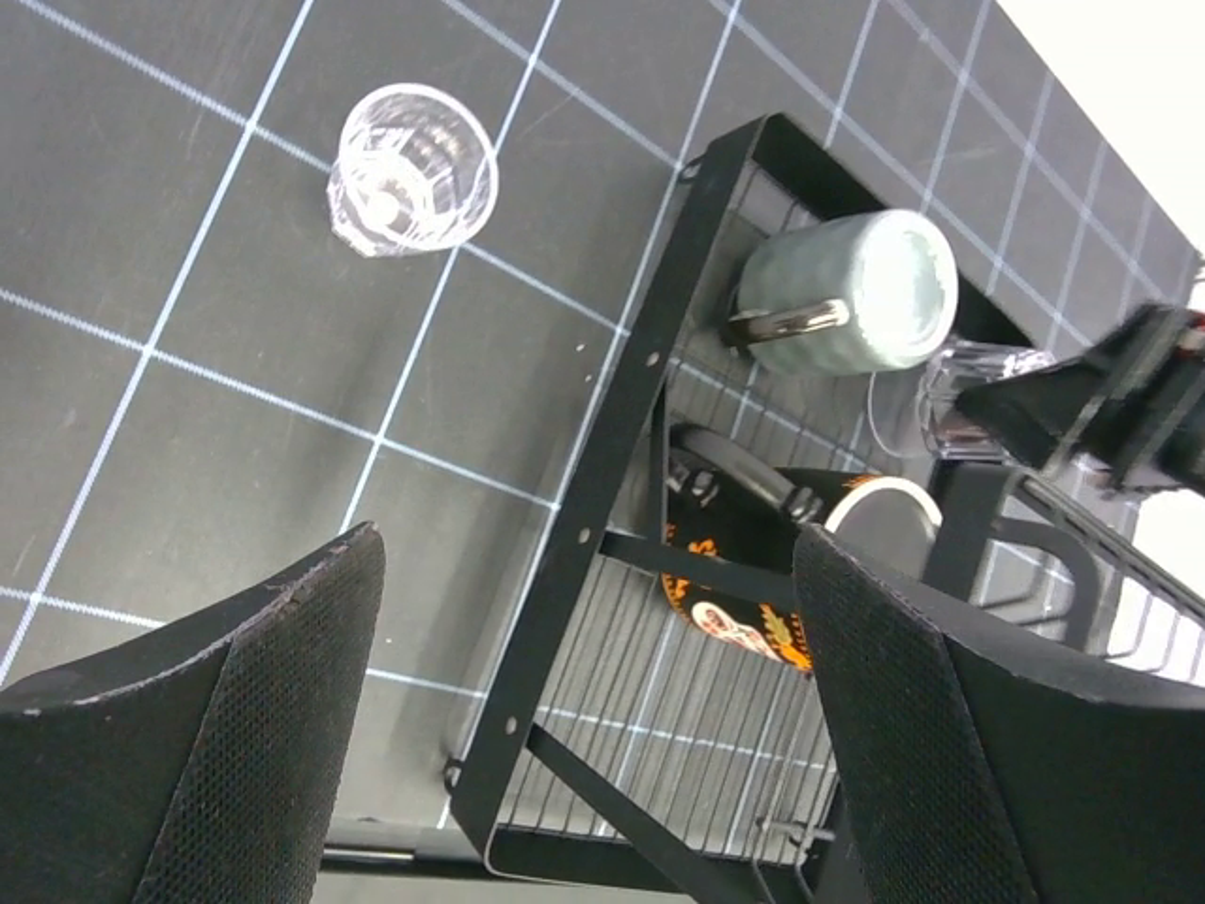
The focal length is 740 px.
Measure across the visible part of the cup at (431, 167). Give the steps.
Actual span: about 6.6 cm
Opposite edges: (330, 175), (495, 162)
Apparent span = sqrt((495 - 330)^2 + (175 - 162)^2) = 166 px
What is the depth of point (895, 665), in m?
0.10
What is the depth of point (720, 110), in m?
0.45
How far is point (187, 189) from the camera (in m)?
0.31
